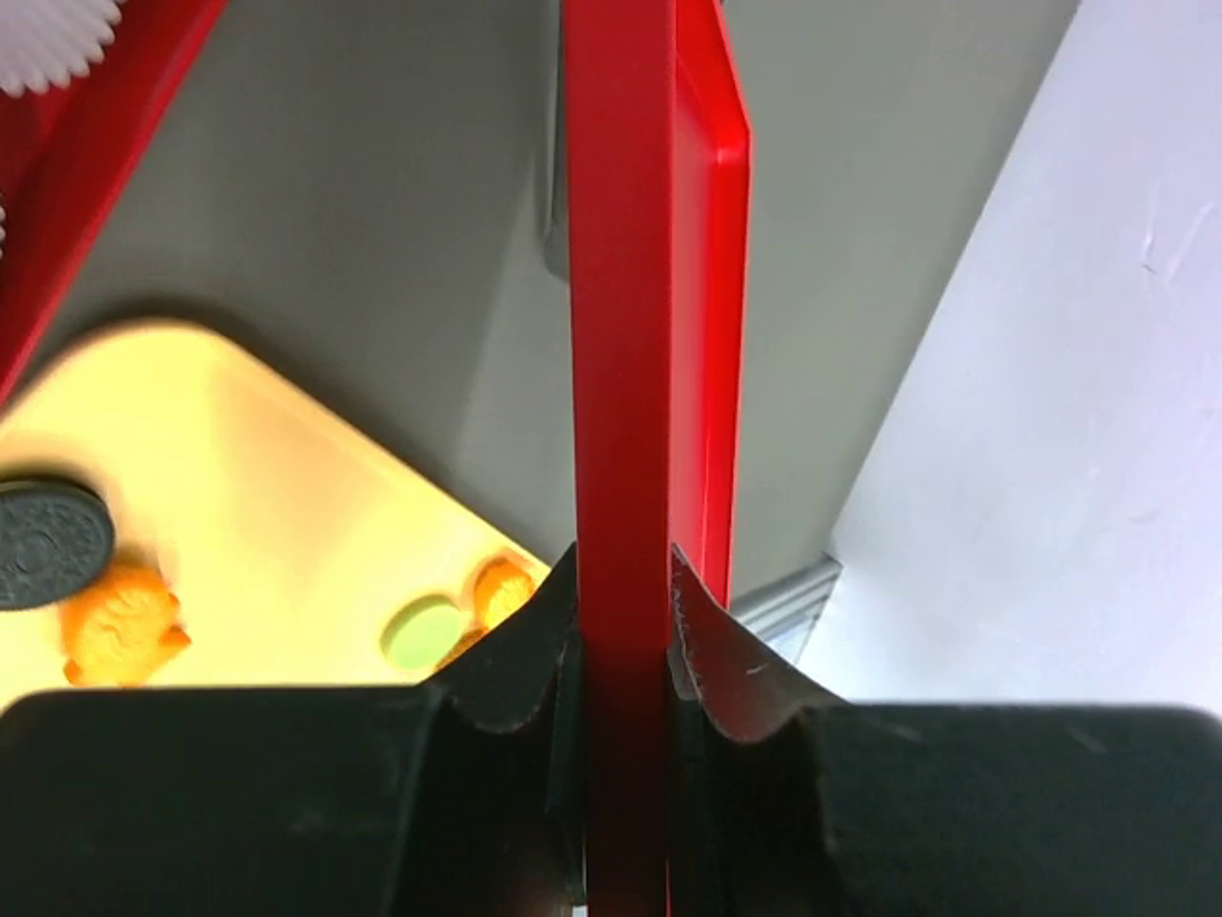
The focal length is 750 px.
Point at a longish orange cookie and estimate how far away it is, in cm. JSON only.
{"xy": [121, 625], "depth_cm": 25.5}
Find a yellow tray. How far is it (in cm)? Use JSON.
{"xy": [291, 533], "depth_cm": 30.5}
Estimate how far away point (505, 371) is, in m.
0.342
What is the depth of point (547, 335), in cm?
34.8
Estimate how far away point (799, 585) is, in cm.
75.2
